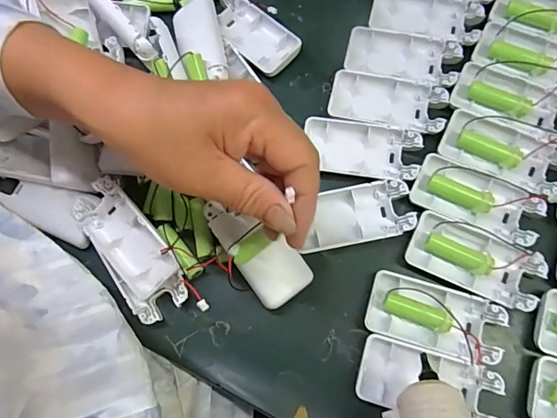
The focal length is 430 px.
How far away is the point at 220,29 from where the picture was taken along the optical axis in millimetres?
412

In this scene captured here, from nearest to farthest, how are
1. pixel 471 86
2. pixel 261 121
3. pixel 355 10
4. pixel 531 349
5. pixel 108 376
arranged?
pixel 261 121
pixel 108 376
pixel 531 349
pixel 471 86
pixel 355 10

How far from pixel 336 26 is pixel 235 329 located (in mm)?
287

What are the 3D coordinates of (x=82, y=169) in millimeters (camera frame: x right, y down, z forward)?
(-161, -32, 348)

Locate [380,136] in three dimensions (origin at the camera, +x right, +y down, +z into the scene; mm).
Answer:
(85, -61, 358)

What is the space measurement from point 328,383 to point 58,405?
0.585 feet

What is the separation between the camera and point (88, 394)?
23.5 cm

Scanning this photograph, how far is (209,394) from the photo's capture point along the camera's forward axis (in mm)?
348

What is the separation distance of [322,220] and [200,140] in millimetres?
158

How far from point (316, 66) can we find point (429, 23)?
0.109 meters

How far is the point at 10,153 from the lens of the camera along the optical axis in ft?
1.222

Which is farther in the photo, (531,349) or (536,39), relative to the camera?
(536,39)

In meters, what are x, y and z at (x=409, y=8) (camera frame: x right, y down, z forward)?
(0.120, -0.184, 0.393)

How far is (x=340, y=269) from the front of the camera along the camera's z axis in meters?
0.336

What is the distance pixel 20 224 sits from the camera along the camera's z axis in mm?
236

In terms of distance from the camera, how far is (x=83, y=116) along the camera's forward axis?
22.7 cm

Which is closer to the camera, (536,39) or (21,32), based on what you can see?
(21,32)

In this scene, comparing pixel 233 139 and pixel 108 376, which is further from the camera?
pixel 108 376

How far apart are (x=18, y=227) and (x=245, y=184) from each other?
0.421 feet

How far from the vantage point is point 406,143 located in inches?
13.86

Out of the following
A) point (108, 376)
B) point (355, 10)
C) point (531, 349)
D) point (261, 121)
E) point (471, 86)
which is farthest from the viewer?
point (355, 10)

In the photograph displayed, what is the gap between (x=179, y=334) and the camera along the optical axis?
1.097 feet

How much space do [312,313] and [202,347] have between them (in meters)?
0.088
